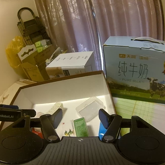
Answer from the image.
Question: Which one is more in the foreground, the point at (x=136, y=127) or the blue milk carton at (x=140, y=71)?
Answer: point at (x=136, y=127)

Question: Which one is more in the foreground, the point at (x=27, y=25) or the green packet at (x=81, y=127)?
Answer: green packet at (x=81, y=127)

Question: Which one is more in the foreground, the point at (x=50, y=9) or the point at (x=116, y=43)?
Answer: point at (x=116, y=43)

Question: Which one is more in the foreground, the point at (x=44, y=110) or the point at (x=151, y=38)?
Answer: point at (x=151, y=38)

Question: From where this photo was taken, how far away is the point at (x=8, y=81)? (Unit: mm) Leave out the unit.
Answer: 1245

